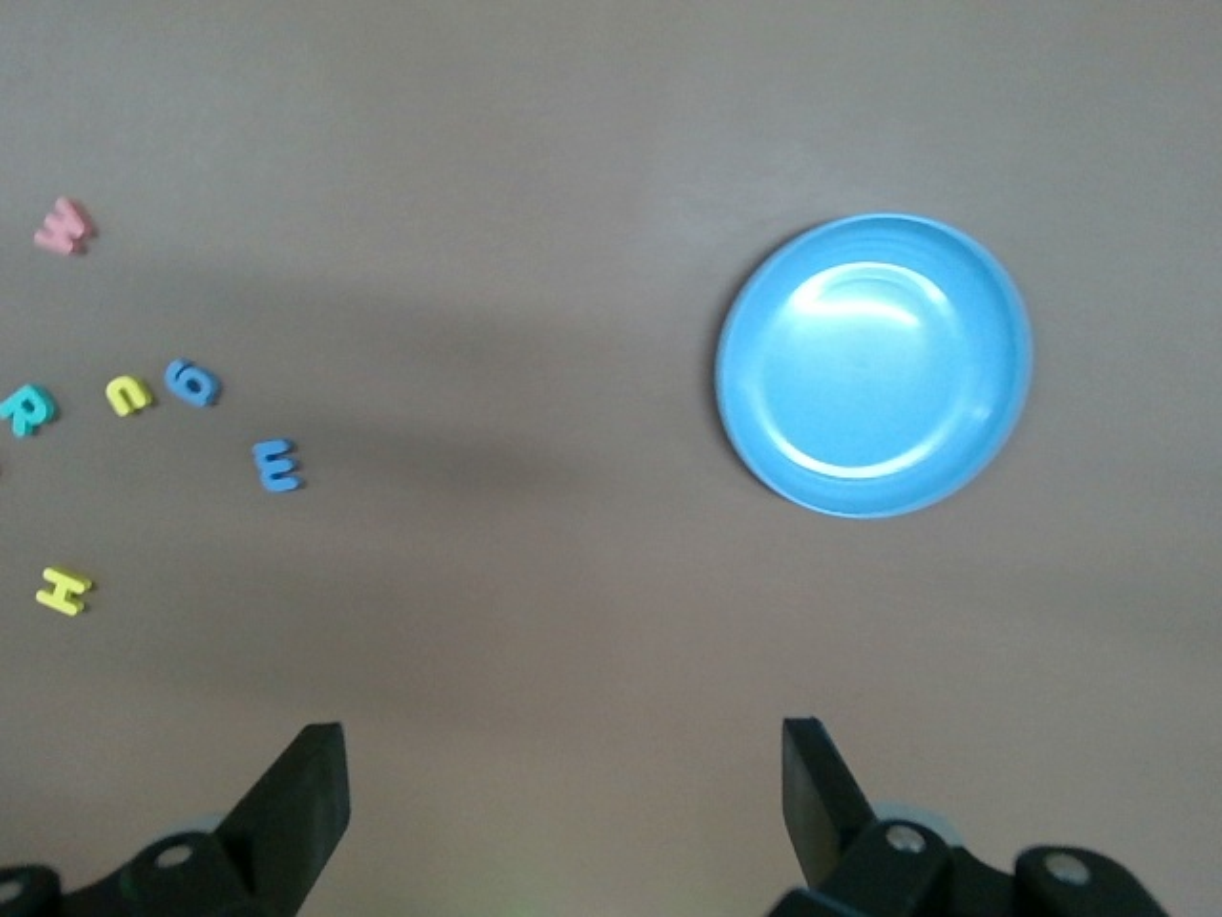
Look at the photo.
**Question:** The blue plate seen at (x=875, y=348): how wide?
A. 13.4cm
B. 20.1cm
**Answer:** B

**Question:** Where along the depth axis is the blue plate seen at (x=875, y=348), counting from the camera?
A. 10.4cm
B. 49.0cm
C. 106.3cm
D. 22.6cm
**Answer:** B

